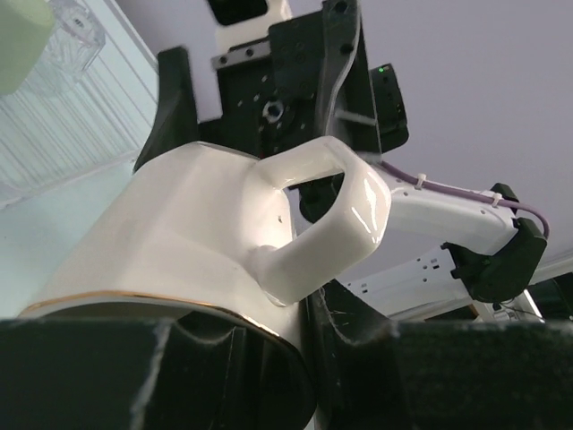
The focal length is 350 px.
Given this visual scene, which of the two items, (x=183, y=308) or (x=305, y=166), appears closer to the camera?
(x=183, y=308)

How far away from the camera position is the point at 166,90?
0.740ft

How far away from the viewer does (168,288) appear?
8.5 centimetres

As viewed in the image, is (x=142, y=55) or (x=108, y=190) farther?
(x=142, y=55)

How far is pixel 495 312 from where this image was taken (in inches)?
23.39

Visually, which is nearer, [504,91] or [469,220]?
[469,220]

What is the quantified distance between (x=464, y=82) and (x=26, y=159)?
2.329 feet

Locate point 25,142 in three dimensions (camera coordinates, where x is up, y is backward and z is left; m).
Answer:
(0.089, -0.412, 0.314)

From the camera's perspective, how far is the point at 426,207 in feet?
1.23

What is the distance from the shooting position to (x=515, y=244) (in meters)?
0.39

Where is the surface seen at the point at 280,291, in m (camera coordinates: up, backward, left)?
(-0.021, -0.100, 0.003)

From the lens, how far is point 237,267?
9.9 cm

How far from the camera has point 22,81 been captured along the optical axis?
406 mm

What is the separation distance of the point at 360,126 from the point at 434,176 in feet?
1.95

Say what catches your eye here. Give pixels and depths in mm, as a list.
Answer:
- pale green cup (20,40): 349 mm
- white handled cup (180,233): 100 mm

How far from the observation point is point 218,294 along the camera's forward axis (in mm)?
89

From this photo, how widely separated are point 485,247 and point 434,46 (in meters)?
0.43
